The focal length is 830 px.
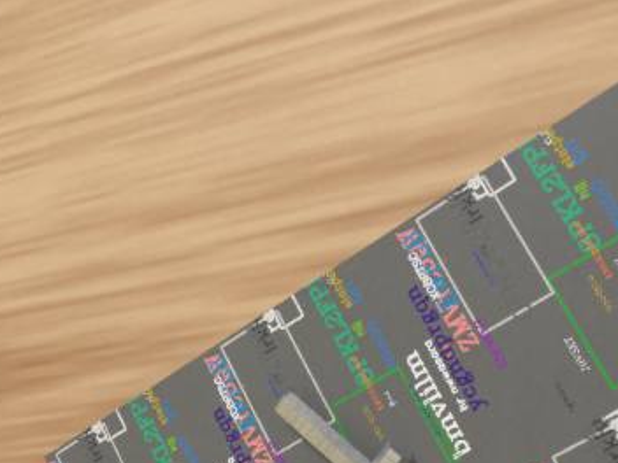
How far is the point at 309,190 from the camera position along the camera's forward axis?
23.0cm

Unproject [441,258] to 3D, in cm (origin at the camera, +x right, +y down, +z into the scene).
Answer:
(3.2, 0.7, 19.8)

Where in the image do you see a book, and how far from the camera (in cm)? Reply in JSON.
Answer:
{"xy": [541, 383], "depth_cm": 18.6}

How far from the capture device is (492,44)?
209mm

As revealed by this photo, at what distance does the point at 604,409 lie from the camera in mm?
180

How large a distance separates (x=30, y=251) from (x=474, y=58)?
152 mm

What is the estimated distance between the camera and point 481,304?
193 millimetres

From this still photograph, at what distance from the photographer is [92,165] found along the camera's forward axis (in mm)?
263

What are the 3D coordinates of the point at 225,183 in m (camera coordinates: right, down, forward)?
(-0.024, -0.014, 0.242)

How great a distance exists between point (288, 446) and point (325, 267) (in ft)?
0.159

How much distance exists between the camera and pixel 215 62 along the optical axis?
245mm

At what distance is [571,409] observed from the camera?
18.3 centimetres

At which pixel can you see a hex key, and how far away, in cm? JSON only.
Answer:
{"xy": [344, 453], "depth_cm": 20.1}

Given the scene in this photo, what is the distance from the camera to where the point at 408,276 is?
0.661ft
